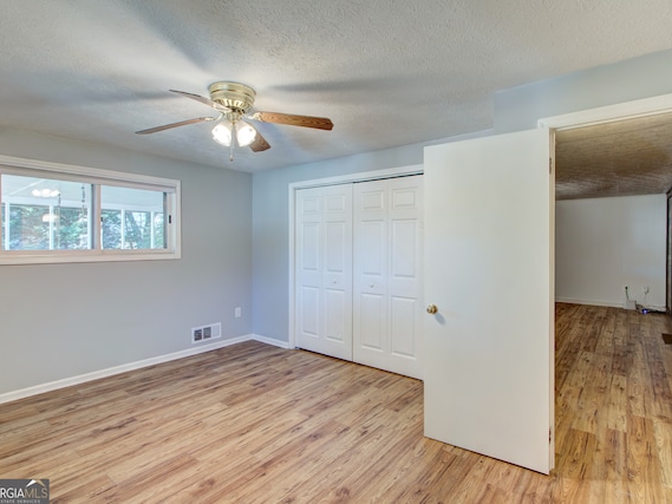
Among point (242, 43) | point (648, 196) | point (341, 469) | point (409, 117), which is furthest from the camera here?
point (648, 196)

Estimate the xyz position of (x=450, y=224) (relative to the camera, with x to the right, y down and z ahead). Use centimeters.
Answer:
(75, -18, 223)

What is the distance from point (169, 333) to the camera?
4075mm

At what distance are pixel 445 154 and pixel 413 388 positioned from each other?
7.02 ft

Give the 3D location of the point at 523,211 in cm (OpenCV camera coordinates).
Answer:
(109, -23, 196)

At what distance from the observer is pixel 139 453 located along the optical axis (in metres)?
2.28

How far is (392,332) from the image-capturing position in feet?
11.8

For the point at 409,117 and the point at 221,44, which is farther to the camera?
the point at 409,117

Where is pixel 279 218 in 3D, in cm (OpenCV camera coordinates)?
(-73, -43, 460)

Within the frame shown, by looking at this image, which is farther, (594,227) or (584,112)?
(594,227)

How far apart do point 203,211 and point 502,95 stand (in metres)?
3.52

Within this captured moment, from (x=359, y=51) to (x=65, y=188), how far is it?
320cm

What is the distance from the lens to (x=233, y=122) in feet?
7.36

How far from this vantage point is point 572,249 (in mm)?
7421

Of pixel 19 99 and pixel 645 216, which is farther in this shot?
pixel 645 216

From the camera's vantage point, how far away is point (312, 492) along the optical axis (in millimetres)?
1884

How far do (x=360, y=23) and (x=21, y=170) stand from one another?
328cm

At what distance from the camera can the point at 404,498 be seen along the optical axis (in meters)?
1.81

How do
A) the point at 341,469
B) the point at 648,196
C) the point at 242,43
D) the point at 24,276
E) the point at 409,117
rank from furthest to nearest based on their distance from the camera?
the point at 648,196 → the point at 24,276 → the point at 409,117 → the point at 341,469 → the point at 242,43

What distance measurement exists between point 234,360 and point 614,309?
7.14 meters

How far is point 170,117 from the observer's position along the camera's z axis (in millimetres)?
2720

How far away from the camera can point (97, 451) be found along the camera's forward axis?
7.59 feet

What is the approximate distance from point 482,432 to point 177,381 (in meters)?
2.78
